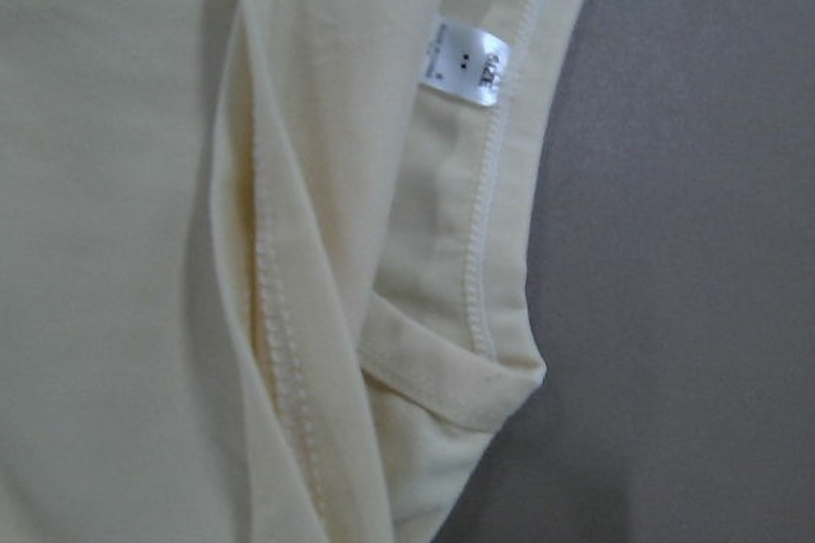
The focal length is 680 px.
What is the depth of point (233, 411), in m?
0.161
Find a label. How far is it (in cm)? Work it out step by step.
Position in the image: (465, 59)
Edge pixels: (426, 51), (504, 73)
Size in the image = sqrt((504 - 426)**2 + (73 - 51)**2) = 81 px
Real size ~ 2.2 cm
Depth = focal length * real size / size in the image = 680 * 2.2 / 81 = 18.5 cm
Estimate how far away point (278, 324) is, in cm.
16.0
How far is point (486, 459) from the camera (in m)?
0.180
